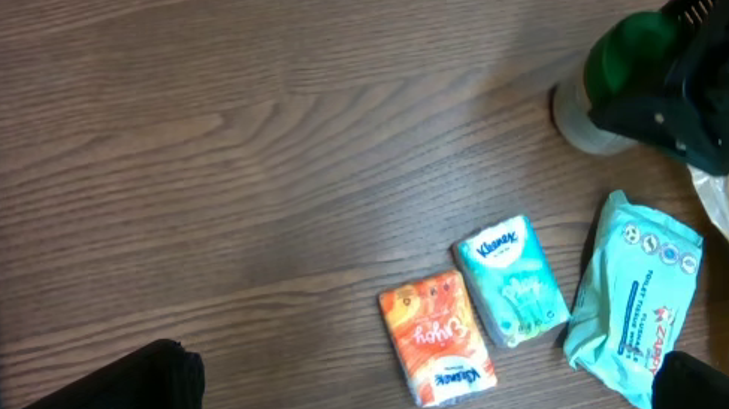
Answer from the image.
* **the teal wipes pack at (640, 279) size along longest axis:** 11.9 centimeters
* **longest side of the teal tissue pack at (501, 257):** 7.2 centimeters
* **the teal tissue pack at (501, 257) width (real):** 5.0 centimeters
* **true width of the teal wipes pack at (640, 279):** 7.1 centimeters
* **the teal wipes pack at (640, 279) distance from lens:** 31.6 centimeters
